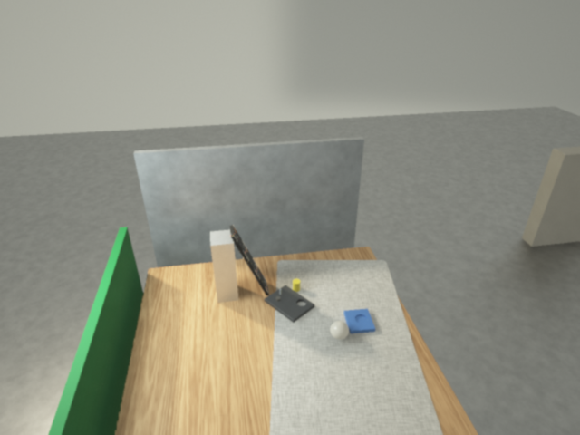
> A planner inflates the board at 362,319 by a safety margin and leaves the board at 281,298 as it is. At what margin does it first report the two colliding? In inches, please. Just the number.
3.0
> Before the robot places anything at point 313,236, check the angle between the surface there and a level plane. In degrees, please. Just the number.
90
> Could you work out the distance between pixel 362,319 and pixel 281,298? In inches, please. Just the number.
8.3
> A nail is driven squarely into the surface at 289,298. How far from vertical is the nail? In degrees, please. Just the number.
0
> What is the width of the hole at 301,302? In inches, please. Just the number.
1.0
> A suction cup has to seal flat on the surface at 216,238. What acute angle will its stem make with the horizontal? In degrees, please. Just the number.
90
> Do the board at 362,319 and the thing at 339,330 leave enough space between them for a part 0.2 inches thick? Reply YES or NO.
YES.
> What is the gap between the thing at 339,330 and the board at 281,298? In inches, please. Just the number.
3.4
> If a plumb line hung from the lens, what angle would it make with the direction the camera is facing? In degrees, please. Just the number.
59
